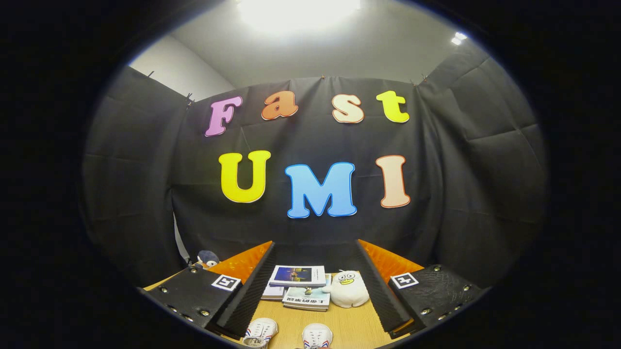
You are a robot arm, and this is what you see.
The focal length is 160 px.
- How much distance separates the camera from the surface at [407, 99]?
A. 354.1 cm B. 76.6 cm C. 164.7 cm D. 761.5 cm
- B
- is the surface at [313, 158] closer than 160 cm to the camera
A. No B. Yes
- B
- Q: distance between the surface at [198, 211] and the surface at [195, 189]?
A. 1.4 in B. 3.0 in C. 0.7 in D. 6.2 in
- D
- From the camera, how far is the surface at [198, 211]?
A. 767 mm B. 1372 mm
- A
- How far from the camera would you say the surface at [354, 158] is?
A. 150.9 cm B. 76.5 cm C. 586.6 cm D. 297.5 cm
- B
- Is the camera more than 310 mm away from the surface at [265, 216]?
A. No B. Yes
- B
